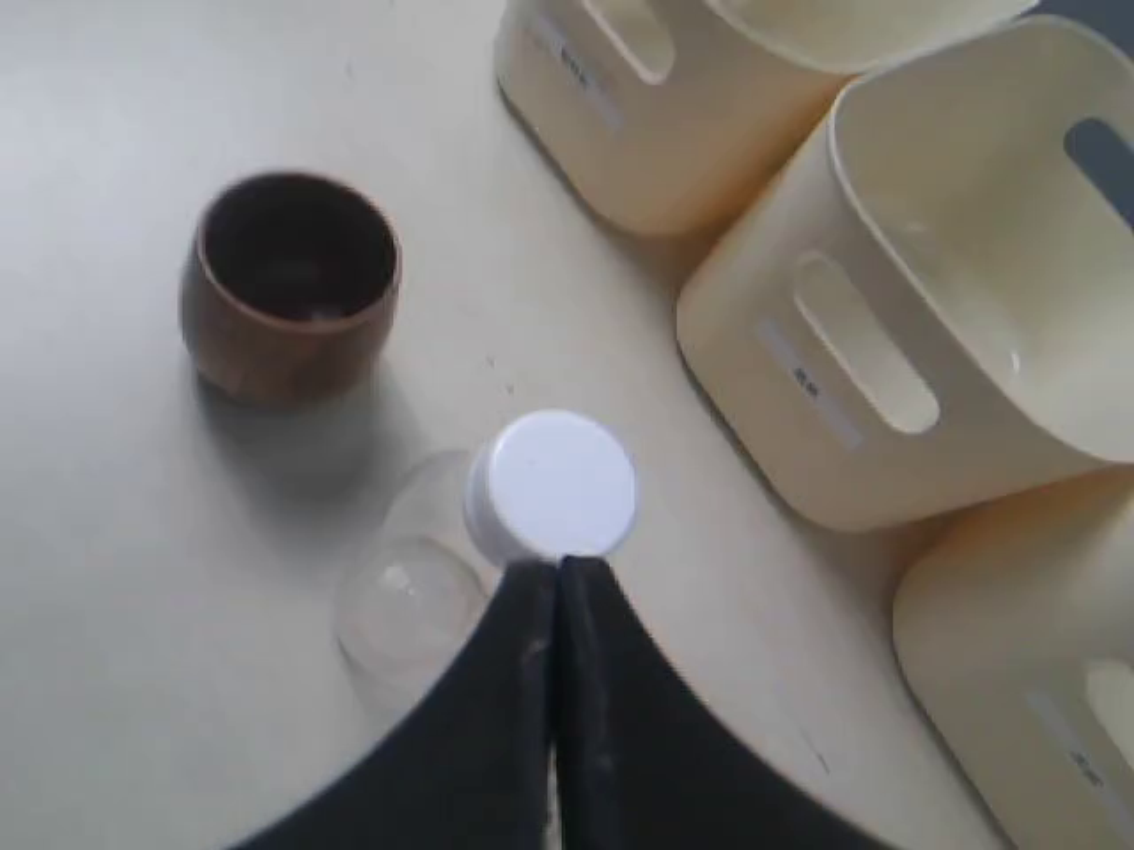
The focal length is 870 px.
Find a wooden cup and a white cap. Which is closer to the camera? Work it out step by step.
Wooden cup: pixel (293, 270), depth ≈ 33.7 cm
White cap: pixel (553, 486), depth ≈ 20.1 cm
Compare the depths: 20.1 < 33.7
Closer: white cap
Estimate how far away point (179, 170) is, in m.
0.378
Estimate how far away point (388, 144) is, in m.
0.428
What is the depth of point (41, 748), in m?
0.271
